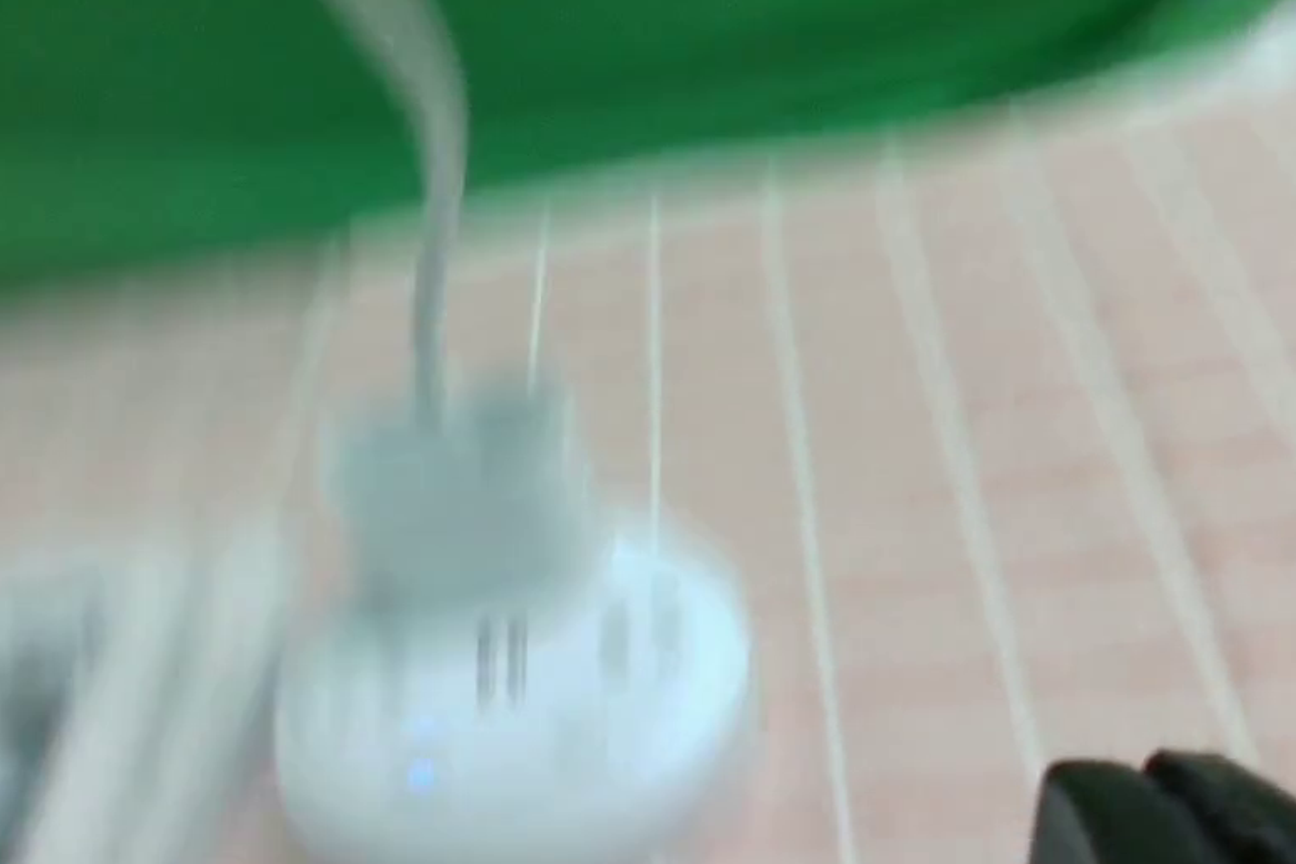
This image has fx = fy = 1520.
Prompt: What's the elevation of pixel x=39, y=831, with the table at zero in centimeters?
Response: Approx. 2.3 cm

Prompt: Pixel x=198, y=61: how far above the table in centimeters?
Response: Approx. 6.4 cm

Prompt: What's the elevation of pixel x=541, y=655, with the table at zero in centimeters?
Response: Approx. 2.7 cm

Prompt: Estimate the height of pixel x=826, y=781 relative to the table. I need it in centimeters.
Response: Approx. 0.0 cm

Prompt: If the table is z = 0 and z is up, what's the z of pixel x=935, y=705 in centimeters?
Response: Approx. 0.0 cm

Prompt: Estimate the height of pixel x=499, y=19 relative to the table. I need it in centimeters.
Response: Approx. 4.6 cm

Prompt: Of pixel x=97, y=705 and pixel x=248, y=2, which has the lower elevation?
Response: Pixel x=97, y=705

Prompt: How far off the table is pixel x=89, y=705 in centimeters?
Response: Approx. 1.8 cm

